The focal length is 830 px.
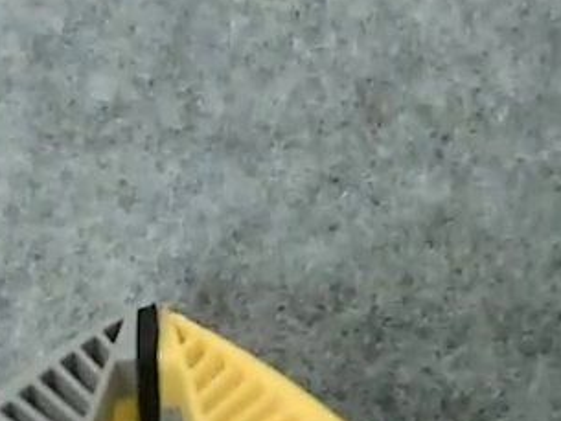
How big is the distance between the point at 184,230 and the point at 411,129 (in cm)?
3.8

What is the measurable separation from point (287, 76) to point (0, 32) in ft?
0.154

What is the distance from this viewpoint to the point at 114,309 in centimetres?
12.9

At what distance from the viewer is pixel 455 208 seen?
0.432 ft

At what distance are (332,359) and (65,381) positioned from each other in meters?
0.043

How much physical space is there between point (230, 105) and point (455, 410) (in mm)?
58

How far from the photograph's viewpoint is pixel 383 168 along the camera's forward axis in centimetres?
13.2

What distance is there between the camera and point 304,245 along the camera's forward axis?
13.1 centimetres

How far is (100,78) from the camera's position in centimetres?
13.1

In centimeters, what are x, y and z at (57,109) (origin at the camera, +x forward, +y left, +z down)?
(13.1, 3.6, -1.6)

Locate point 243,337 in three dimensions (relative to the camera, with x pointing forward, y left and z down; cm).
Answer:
(13.0, 0.6, 2.0)

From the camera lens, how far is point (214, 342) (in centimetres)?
11.5

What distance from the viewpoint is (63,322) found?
129 millimetres

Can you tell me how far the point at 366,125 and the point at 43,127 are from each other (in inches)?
2.02

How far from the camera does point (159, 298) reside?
130mm

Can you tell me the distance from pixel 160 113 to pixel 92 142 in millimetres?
12

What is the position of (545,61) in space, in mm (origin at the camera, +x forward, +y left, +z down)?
(133, -40, -23)

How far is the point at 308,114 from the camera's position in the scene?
0.132 meters
